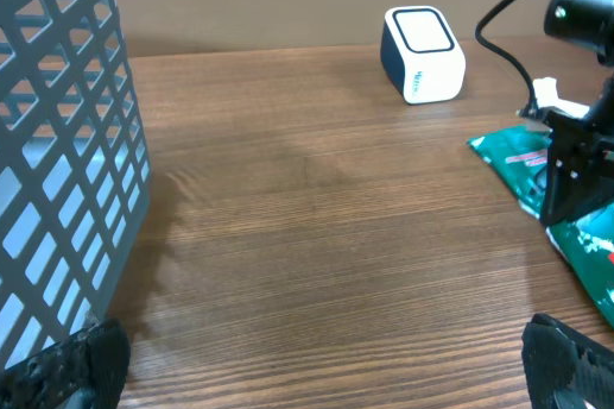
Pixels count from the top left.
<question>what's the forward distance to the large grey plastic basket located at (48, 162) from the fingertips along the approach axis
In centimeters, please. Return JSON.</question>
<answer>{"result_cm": 11.1}</answer>
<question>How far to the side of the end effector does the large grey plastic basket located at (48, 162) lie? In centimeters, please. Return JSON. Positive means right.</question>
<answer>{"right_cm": -14.1}</answer>
